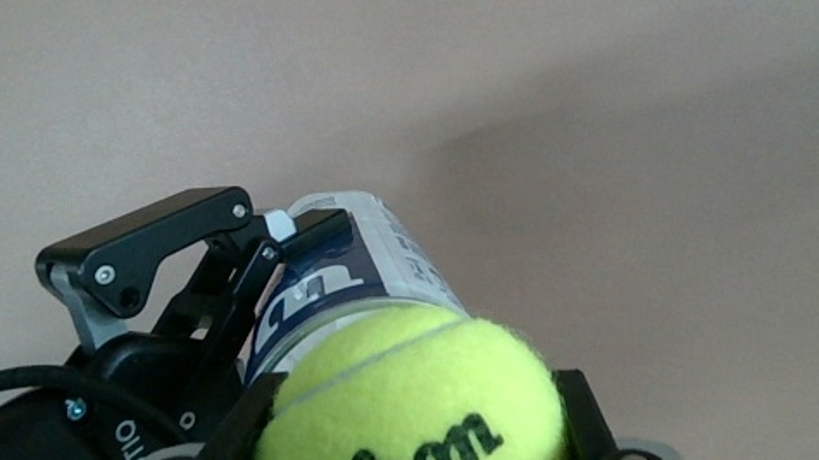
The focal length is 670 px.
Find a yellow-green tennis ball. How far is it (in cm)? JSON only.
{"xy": [412, 443], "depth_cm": 11.1}
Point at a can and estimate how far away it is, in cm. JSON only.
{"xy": [369, 271], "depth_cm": 19.2}
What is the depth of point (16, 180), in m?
0.476
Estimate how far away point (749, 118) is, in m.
0.391
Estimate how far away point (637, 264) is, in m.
0.421
